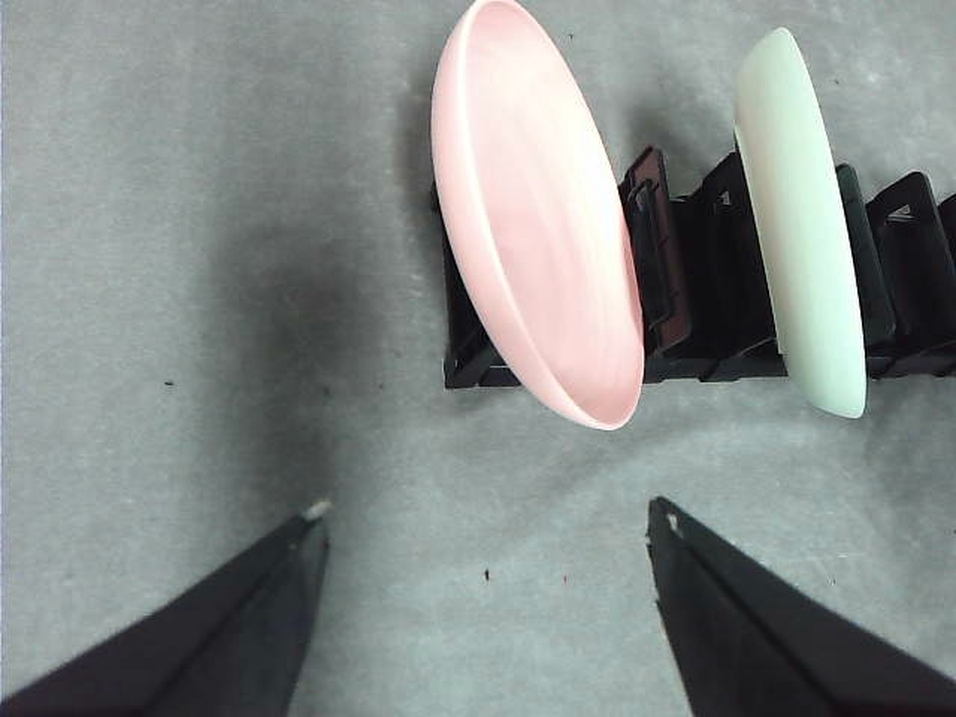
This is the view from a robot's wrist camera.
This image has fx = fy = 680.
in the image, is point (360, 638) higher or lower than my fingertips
lower
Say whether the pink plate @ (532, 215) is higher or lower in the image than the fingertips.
higher
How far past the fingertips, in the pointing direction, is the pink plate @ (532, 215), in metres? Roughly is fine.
0.23 m
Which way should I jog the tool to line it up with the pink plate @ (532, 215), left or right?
right
